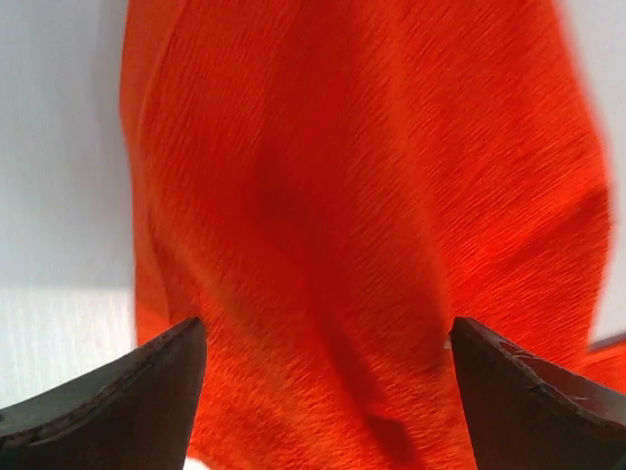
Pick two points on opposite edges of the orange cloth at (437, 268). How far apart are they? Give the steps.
True span ≈ 16.7 cm
Endpoints: (136, 268), (600, 268)
Span in the image = 600 − 136 = 464 px
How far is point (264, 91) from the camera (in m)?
0.135
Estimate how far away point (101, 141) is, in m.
0.136
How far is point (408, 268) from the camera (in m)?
0.142
